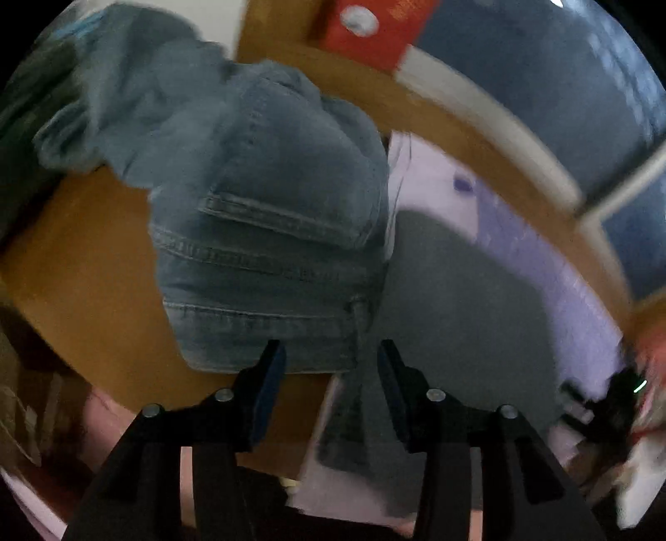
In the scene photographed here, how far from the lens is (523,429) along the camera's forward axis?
0.178 ft

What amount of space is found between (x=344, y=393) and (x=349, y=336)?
4.3 cm

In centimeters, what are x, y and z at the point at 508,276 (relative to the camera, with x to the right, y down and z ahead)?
(23.7, -0.6, 28.5)

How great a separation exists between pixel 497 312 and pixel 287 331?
23.6cm

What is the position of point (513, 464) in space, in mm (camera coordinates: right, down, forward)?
(51, 51, 43)

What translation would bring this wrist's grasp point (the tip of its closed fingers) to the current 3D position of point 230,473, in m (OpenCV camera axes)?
(-0.025, 0.013, -0.085)

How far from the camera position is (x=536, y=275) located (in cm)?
32.2

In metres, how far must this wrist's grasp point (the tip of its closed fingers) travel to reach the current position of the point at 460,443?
0.09

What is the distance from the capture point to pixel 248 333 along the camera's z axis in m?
0.16

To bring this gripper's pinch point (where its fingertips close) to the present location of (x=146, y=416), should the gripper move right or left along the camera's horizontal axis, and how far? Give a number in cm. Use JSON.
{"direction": "left", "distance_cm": 6.2}

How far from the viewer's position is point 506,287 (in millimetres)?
273

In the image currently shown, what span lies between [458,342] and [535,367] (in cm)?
17.1

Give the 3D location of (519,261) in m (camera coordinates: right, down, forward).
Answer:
(0.283, -0.028, 0.311)

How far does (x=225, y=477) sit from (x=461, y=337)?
0.23m

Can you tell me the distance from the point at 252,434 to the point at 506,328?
29.4cm

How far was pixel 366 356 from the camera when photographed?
0.18 meters

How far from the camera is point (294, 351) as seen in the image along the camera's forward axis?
0.550 feet

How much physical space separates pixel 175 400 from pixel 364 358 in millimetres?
146

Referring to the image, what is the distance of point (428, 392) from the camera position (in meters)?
0.08

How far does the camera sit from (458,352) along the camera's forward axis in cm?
21.0

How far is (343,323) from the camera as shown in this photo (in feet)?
0.61
